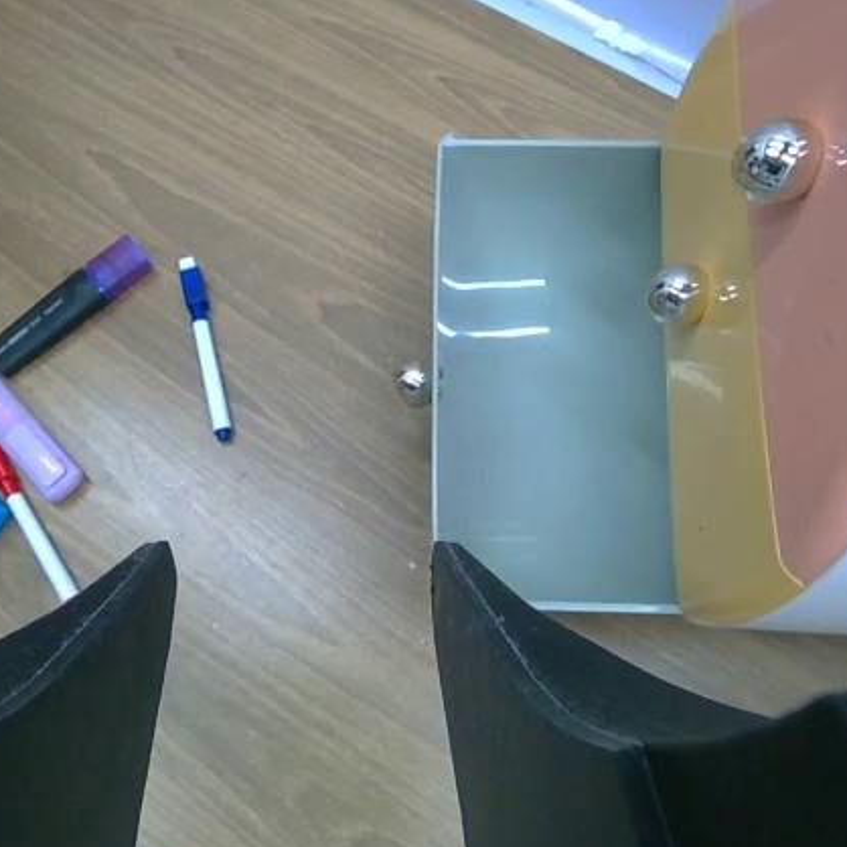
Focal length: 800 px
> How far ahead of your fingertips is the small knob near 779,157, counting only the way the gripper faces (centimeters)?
About 11.8 cm.
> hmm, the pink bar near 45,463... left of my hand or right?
For the pink bar near 45,463, it's left.
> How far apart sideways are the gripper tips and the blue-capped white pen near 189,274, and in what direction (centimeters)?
Just about 7.2 cm to the left.
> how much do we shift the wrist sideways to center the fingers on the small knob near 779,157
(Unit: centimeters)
12.8 cm to the right or so.
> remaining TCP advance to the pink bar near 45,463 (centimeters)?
18.8 cm in the pointing direction.
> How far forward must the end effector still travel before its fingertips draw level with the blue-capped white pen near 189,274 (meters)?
About 0.290 m.
